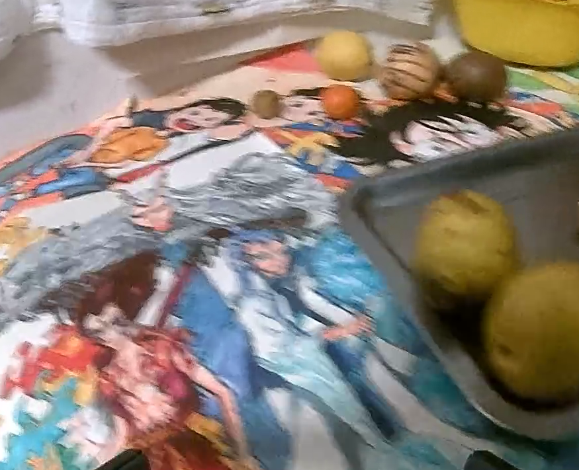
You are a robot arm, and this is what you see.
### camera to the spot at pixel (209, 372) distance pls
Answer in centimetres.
21.5 centimetres

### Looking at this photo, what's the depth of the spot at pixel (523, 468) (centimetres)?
15.4 centimetres

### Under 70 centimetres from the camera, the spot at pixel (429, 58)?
Yes

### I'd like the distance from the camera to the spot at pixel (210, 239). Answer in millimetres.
287 millimetres

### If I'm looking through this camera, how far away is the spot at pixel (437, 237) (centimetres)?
20.4 centimetres

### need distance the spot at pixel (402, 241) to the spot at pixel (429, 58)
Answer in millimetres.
238 millimetres

